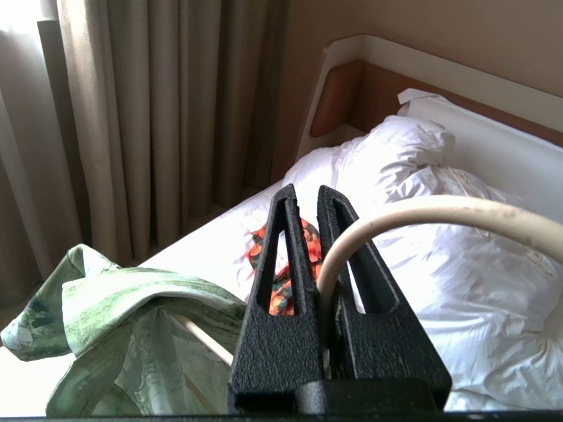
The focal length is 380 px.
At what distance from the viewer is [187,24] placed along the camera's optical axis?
1.641 metres

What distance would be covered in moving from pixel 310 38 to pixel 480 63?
82.9 centimetres

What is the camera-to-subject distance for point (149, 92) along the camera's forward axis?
163.5 cm

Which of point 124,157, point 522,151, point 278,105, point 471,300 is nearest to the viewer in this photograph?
point 471,300

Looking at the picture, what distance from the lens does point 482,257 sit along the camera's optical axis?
36.69 inches

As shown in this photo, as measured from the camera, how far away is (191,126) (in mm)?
1878

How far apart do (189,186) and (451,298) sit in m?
1.466

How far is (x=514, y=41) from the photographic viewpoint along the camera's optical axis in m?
1.365

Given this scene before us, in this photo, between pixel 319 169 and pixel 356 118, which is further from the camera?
pixel 356 118

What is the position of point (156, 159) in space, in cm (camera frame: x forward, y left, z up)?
(177.6, 59.3, 24.3)

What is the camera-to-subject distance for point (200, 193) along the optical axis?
81.39 inches

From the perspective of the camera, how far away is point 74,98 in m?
1.493

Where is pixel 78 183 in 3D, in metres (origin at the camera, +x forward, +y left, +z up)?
(1.745, 0.946, 0.128)

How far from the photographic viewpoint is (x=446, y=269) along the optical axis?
919 millimetres

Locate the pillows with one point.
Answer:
(490, 159)

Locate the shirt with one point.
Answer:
[109,304]

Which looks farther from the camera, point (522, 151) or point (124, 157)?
point (124, 157)

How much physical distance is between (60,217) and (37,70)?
0.675 metres

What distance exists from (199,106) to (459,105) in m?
1.172
